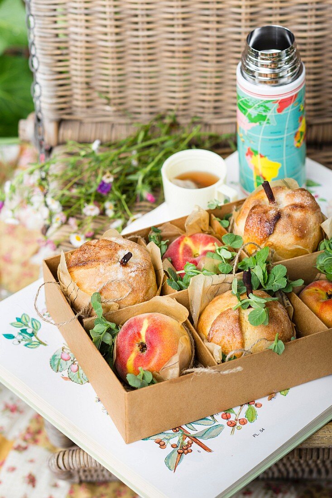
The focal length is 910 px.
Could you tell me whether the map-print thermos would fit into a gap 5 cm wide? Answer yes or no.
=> no
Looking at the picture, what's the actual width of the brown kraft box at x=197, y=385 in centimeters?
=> 20 cm
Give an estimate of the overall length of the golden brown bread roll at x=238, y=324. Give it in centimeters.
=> 9 cm
